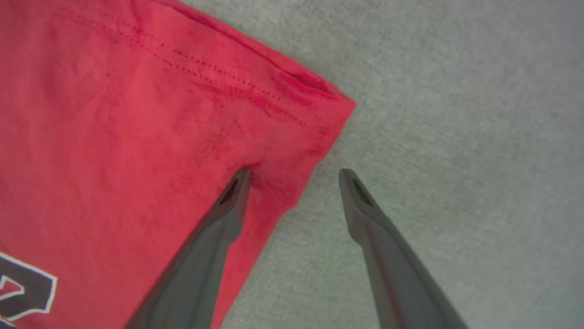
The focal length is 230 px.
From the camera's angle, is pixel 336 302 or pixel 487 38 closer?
pixel 487 38

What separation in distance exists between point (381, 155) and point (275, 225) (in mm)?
76

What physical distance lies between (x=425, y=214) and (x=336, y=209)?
0.065 meters

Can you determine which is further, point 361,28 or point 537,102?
point 537,102

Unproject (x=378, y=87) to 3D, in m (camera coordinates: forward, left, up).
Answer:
(0.120, -0.048, 0.041)

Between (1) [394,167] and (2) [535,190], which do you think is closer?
(1) [394,167]

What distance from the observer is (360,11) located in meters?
0.109

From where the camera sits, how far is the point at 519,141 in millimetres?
145

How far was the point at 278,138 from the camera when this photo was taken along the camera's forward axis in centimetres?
11.3

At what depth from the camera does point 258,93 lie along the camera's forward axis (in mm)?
106

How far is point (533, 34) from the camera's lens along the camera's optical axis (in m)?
0.127

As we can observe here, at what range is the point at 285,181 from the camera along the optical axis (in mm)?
124

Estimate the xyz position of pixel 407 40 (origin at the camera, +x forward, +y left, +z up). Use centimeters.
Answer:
(11.6, -6.2, 6.5)

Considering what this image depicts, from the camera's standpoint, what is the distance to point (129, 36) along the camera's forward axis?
0.097 metres

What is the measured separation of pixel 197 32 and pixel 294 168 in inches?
3.11

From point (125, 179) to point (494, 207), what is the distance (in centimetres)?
24.2

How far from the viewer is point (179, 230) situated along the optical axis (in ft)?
0.405
